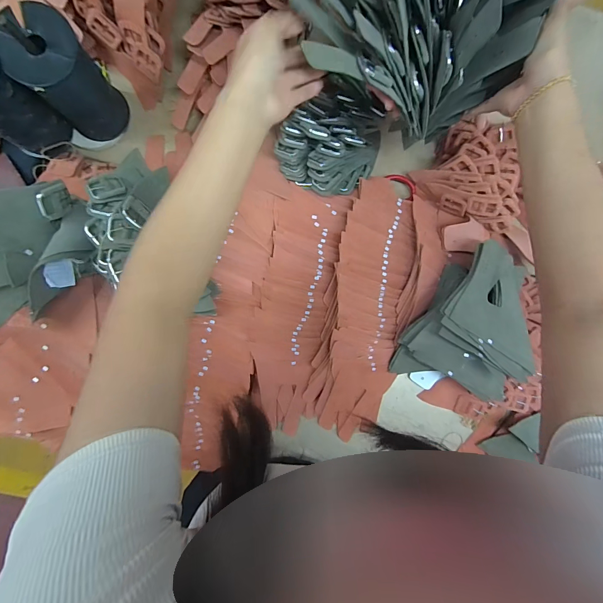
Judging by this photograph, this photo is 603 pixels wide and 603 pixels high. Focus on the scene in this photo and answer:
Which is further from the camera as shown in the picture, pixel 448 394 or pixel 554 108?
pixel 448 394

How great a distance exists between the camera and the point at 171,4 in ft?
1.747

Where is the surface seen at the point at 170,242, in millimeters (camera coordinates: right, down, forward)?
(-109, -49, 274)

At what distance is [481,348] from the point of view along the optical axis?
0.531m

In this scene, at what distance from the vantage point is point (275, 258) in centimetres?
58.6

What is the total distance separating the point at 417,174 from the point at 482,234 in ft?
0.524

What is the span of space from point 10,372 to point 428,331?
68.4cm

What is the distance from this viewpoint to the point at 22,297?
18.21 inches

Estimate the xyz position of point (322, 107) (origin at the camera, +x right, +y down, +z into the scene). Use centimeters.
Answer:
(3.5, -31.5, 53.2)

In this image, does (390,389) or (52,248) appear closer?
(52,248)

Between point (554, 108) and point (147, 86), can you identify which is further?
point (147, 86)

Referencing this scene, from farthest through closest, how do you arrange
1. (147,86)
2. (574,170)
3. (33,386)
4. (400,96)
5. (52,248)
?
(147,86), (33,386), (52,248), (400,96), (574,170)

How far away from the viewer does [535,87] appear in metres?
0.333

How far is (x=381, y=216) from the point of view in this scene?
0.581m

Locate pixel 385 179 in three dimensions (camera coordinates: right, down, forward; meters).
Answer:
(0.153, -0.222, 0.599)

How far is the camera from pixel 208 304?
540 mm

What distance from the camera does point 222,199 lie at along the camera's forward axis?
0.308 meters

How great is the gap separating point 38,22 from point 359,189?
48.3 centimetres

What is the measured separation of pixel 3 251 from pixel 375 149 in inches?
23.92

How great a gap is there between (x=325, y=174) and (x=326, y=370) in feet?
1.134

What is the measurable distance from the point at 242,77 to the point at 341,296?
0.341m

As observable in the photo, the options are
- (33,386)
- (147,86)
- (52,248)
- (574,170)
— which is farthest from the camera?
(147,86)

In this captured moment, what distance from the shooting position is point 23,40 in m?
0.400
